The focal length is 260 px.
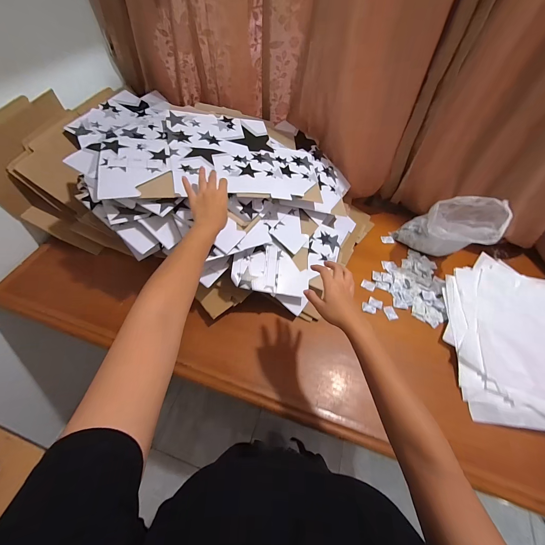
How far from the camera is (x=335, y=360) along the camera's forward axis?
25.96 inches

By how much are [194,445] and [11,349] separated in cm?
81.2

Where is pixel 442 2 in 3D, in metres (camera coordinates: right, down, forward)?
(0.344, -0.546, 0.526)

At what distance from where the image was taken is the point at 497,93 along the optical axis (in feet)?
2.00

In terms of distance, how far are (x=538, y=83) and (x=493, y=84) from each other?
0.08 m

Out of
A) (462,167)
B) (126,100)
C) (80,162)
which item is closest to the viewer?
(80,162)

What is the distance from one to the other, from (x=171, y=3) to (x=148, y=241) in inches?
25.93

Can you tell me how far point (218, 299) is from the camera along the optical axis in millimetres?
679

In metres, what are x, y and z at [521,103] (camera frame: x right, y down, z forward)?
(0.572, -0.388, 0.595)

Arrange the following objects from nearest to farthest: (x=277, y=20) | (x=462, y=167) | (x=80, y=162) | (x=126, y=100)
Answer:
(x=80, y=162), (x=277, y=20), (x=462, y=167), (x=126, y=100)

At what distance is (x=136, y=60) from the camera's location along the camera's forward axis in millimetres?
852

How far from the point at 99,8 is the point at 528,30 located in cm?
107.0

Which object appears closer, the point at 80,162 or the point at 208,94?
the point at 80,162

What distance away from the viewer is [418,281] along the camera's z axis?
78.8cm

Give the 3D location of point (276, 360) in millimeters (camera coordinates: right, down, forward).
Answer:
(10, 216, 642)

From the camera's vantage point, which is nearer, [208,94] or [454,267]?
[454,267]

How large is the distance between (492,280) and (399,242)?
27.9 cm

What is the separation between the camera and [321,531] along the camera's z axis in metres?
0.39

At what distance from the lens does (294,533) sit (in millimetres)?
391

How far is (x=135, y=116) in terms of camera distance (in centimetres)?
85.5

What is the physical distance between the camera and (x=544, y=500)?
61.1cm

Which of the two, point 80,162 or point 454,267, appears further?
point 454,267

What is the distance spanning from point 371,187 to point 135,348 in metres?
0.90
